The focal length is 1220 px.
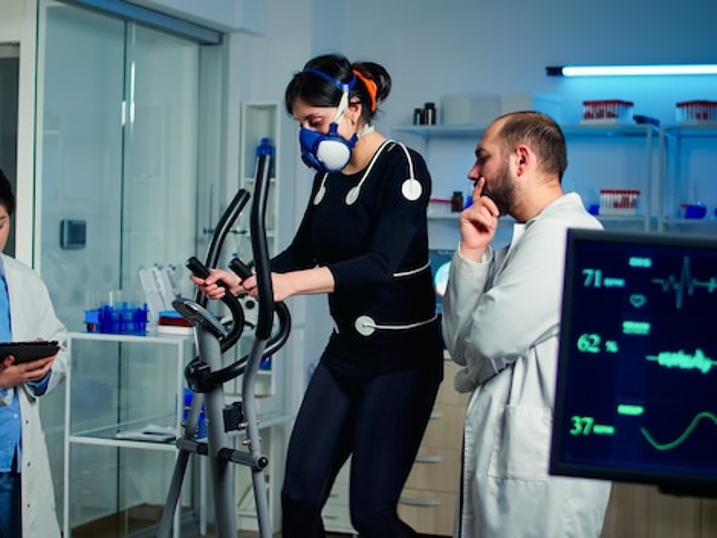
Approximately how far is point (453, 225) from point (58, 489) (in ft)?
7.14

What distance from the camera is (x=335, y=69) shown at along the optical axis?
109 inches

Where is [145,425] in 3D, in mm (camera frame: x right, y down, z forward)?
(-848, 626, 4854)

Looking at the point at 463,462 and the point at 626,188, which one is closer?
the point at 463,462

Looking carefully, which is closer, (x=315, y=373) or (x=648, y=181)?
(x=315, y=373)

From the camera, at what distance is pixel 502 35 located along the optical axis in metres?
5.77

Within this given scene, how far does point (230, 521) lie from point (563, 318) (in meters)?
1.47

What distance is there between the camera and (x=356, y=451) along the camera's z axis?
2.76 meters

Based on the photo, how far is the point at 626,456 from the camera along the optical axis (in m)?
1.44

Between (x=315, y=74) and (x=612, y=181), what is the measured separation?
10.1 feet

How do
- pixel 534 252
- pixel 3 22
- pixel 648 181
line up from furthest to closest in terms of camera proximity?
pixel 648 181
pixel 3 22
pixel 534 252

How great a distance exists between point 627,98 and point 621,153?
10.0 inches

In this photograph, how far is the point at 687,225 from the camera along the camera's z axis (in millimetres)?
5396

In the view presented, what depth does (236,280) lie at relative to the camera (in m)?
2.59

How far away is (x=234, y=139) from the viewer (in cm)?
550

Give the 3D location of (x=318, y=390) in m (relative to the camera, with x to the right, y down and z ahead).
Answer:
(-0.09, 0.28, 2.83)

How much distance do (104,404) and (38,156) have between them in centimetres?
106

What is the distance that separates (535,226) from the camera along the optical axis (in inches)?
94.7

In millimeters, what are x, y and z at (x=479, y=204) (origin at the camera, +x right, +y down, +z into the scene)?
(240, -129, 2437)

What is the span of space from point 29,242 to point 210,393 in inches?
80.0

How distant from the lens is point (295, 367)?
5.45 meters

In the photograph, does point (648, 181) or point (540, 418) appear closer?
point (540, 418)

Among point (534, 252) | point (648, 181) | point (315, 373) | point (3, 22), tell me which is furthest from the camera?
point (648, 181)
